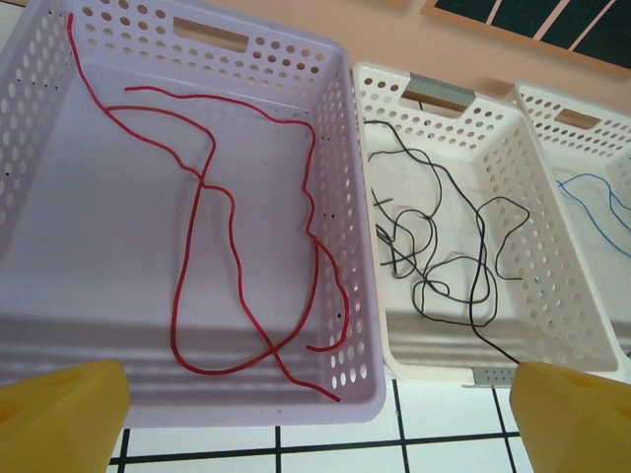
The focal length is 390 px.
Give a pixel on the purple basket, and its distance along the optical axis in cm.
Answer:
(297, 59), 38.3 cm

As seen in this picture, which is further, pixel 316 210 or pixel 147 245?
pixel 316 210

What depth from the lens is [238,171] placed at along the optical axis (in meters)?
0.366

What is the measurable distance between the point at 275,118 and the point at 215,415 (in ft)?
1.003

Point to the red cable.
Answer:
(201, 183)

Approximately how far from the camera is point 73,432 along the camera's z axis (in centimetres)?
7.5

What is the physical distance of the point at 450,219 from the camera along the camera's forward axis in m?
0.426

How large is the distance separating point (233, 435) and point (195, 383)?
0.043 m

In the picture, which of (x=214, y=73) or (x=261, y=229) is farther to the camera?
(x=214, y=73)

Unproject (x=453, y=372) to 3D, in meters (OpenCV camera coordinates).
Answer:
(0.090, 0.086, 0.249)

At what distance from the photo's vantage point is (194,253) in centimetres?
31.6

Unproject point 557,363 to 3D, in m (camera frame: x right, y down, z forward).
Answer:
(0.215, 0.110, 0.341)

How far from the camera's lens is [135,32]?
35.1 centimetres

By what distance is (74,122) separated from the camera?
0.336 meters

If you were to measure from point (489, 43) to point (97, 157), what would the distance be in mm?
445

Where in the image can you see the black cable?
[396, 263]

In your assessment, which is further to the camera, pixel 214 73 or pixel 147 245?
pixel 214 73

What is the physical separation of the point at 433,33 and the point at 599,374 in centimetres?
37.9

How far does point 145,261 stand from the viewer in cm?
30.0

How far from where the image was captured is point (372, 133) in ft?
1.433
